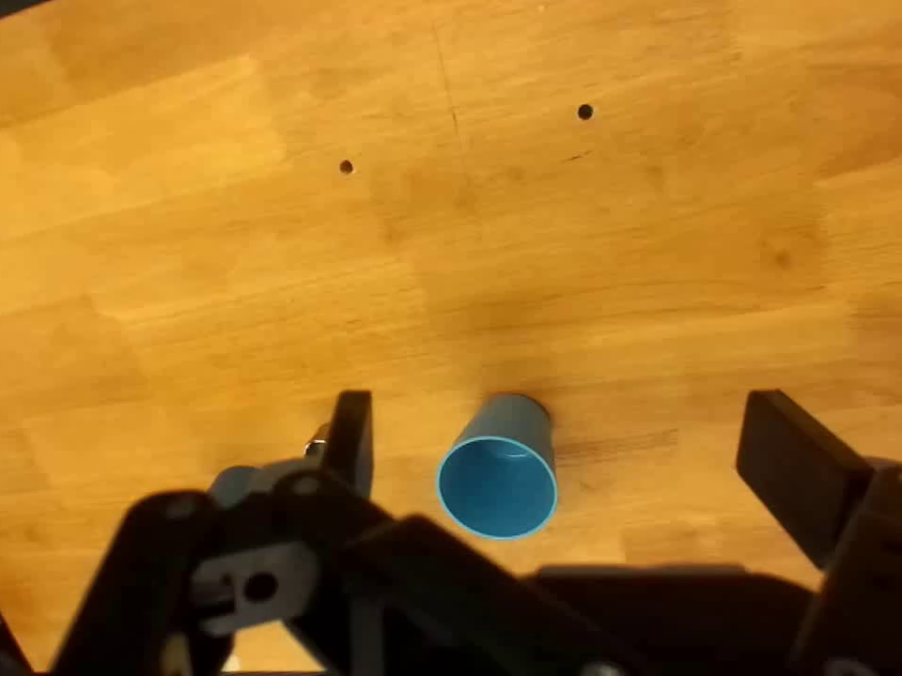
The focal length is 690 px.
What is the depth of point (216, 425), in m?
0.583
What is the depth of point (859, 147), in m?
0.393
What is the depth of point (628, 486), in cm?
51.0
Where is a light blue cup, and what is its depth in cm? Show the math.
Pixel: (497, 486)
Edges: (497, 395), (497, 539)
Size in the image = 539 - 395 = 144 px
Real size ≈ 10.1 cm
Distance from the camera = focal length × real size / size in the image = 690 × 10.1 / 144 = 48.4 cm
